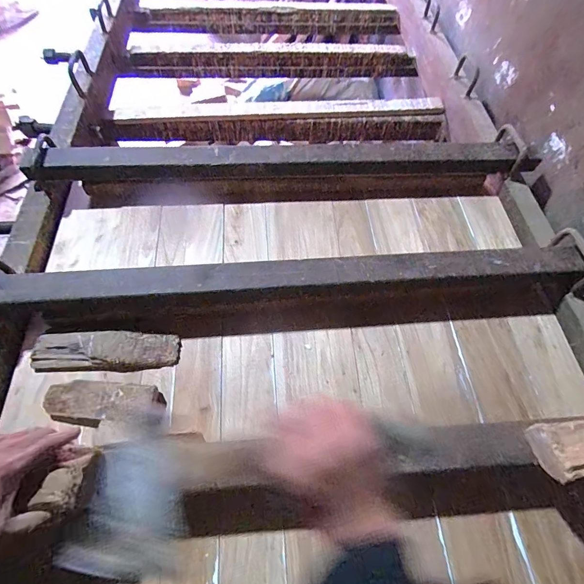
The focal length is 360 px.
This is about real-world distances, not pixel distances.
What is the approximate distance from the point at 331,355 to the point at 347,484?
0.361 metres

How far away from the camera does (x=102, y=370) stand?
24.47 inches

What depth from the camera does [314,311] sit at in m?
0.670

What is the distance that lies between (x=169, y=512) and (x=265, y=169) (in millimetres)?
678

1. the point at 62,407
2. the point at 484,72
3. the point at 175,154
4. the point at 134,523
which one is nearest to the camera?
the point at 134,523

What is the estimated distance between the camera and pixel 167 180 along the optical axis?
0.791 metres

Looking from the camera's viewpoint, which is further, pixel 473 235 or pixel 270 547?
pixel 473 235

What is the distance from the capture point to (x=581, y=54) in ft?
2.636

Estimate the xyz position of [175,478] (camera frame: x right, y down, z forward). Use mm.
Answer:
(-94, 150, 286)

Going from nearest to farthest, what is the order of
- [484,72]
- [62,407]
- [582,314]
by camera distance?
[62,407]
[582,314]
[484,72]

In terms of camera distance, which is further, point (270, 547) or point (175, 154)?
point (175, 154)

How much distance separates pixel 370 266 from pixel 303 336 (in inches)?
6.89

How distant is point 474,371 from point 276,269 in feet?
1.315

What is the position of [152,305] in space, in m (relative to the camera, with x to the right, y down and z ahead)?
(-0.245, 0.023, 0.623)

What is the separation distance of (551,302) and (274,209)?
0.590m

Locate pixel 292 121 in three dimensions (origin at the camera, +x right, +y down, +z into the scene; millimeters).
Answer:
(1, -525, 1092)

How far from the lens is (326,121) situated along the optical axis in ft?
3.581

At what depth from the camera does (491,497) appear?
21.19 inches

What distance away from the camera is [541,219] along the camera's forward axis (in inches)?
31.44

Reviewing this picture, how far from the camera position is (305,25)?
4.957 feet

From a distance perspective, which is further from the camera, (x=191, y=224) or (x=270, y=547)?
(x=191, y=224)

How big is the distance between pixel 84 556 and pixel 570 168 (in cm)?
108.4

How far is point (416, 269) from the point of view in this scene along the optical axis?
25.13 inches
